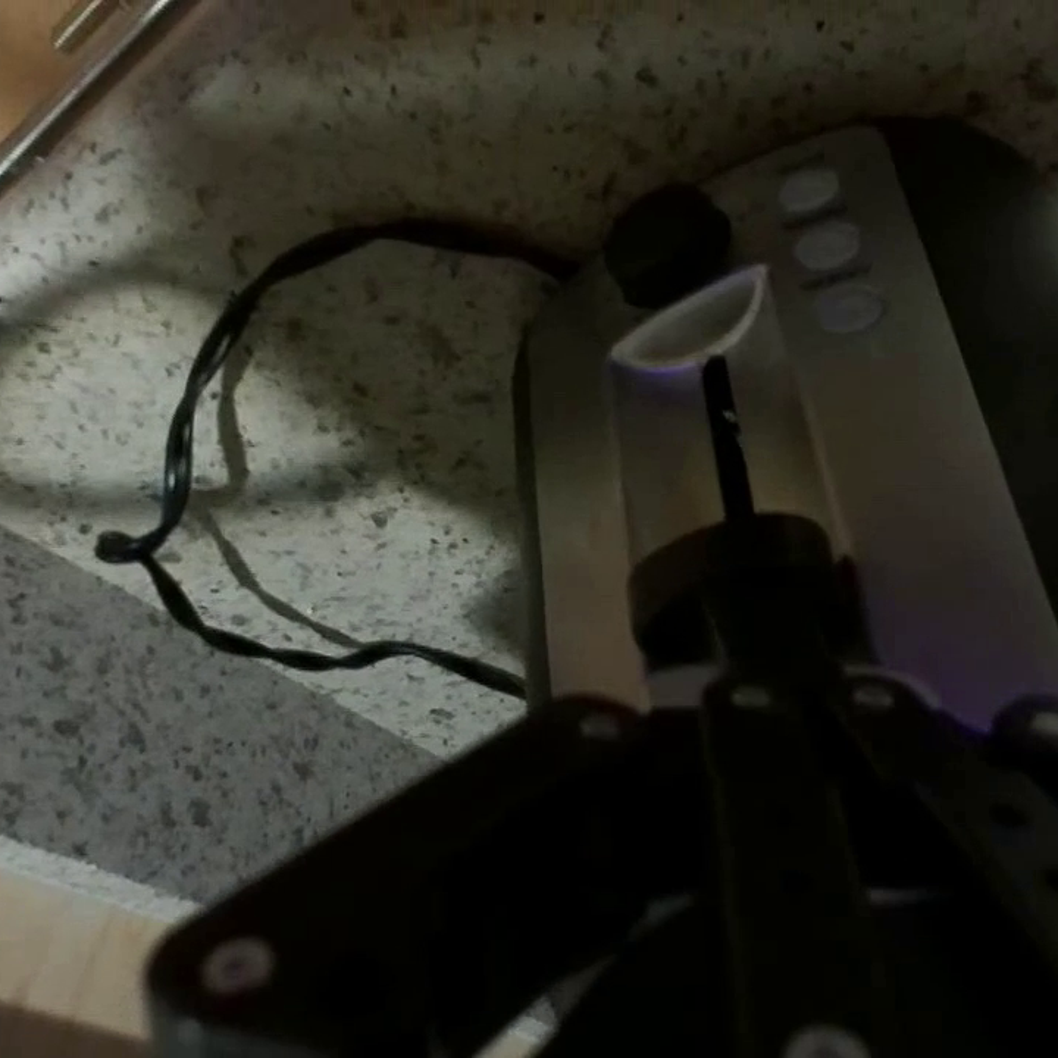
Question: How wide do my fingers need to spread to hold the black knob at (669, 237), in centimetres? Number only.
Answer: 3

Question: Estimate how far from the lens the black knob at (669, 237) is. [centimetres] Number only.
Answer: 24

